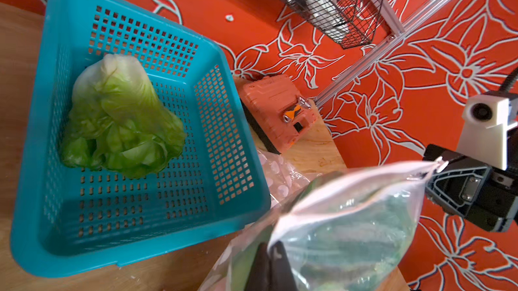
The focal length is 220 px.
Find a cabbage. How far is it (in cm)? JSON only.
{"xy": [123, 133], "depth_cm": 25.7}
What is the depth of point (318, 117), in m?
0.892
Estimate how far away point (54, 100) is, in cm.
22.6
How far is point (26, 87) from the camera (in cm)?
29.3
